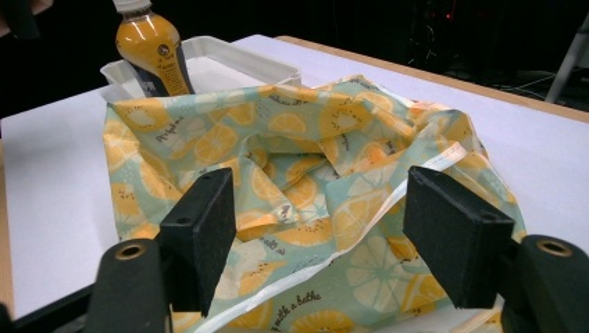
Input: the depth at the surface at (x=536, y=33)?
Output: 1.595 m.
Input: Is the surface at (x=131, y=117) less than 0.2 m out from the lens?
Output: No.
